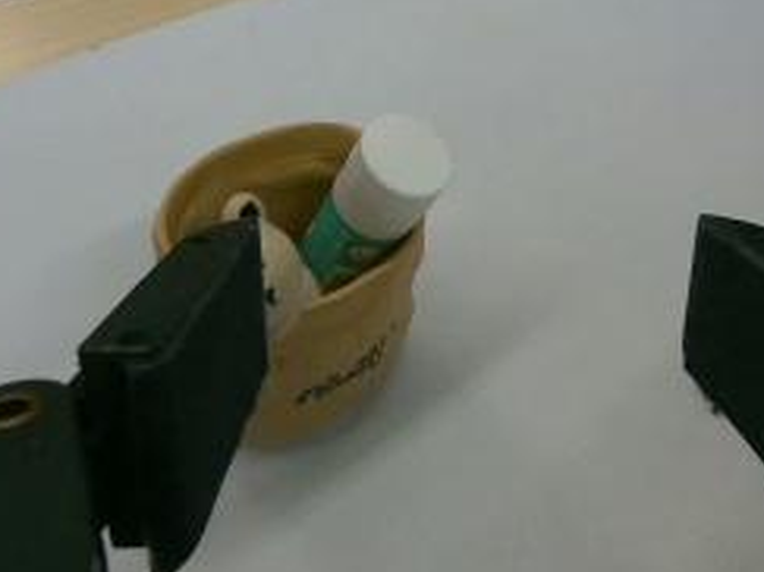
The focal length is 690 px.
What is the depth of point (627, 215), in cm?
31.1
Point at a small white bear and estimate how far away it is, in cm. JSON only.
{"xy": [293, 290], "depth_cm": 16.4}
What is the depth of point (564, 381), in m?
0.256
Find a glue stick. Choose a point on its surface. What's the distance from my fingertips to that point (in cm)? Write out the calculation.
Where the fingertips would meet: at (481, 259), depth: about 11.4 cm
Glue stick: at (388, 183), depth: about 16.9 cm
Ahead = object depth - fingertip depth = 16.9 - 11.4 = 5.5 cm
Right of the fingertips: about -1.8 cm
Down from the fingertips: about -1.5 cm
Distance = sqrt(ahead^2 + right^2 + down^2) = sqrt(5.5^2 + (-1.8)^2 + (-1.5)^2) = 6.0 cm
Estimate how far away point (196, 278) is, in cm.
8.0
